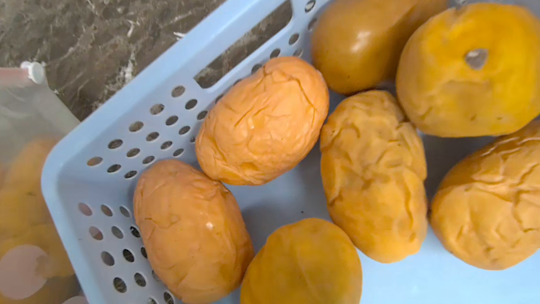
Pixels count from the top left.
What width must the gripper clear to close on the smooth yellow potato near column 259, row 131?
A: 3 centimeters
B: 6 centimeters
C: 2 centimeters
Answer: B
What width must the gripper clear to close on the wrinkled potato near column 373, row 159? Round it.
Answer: 5 centimeters
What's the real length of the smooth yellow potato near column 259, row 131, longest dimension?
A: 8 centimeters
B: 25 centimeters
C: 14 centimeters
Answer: A
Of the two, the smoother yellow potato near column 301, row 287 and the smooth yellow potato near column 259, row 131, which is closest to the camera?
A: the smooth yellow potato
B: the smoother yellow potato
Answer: B
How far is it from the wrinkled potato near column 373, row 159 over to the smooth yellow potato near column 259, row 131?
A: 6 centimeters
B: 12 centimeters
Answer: A
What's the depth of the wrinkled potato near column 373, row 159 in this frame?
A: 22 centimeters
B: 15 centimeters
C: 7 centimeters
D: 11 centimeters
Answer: B
